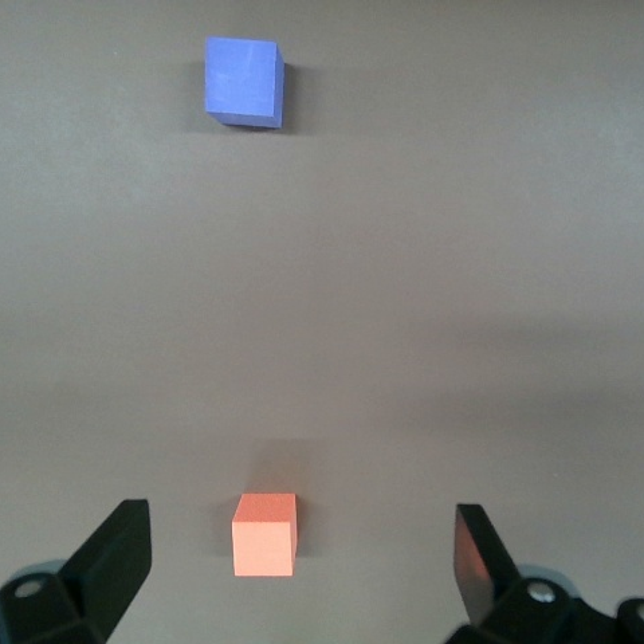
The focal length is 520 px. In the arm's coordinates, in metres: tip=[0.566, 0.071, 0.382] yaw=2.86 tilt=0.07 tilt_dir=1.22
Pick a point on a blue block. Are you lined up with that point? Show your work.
Blue block: at (244, 70)
Where the gripper would land: (329, 314)
Offset right in the image: about -0.067 m
Offset up in the image: about 0.222 m
Image right, in the arm's axes = (cos(yaw), sin(yaw)) = (cos(2.86), sin(2.86)) = (-0.961, 0.278)
Image up, in the arm's axes = (-sin(yaw), cos(yaw)) = (-0.278, -0.961)
Move = offset right * image right + offset up * image up = -0.067 * (-0.961, 0.278) + 0.222 * (-0.278, -0.961) = (0.003, -0.232) m
Goal = tip + move = (0.566, 0.071) + (0.003, -0.232) = (0.569, -0.161) m
Length of the move = sqrt(0.003^2 + (-0.232)^2) = 0.232 m
Lined up (within 0.02 m)? 0.232 >= 0.02, so no
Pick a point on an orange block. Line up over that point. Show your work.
Orange block: at (264, 519)
Where the gripper would land: (329, 314)
Offset right in the image: about -0.068 m
Offset up in the image: about -0.207 m
Image right, in the arm's axes = (cos(yaw), sin(yaw)) = (cos(2.86), sin(2.86)) = (-0.961, 0.278)
Image up, in the arm's axes = (-sin(yaw), cos(yaw)) = (-0.278, -0.961)
Move = offset right * image right + offset up * image up = -0.068 * (-0.961, 0.278) + (-0.207) * (-0.278, -0.961) = (0.123, 0.180) m
Goal = tip + move = (0.566, 0.071) + (0.123, 0.180) = (0.689, 0.251) m
Length of the move = sqrt(0.123^2 + 0.180^2) = 0.218 m
Already lined up (within 0.02 m)? 0.218 >= 0.02, so no
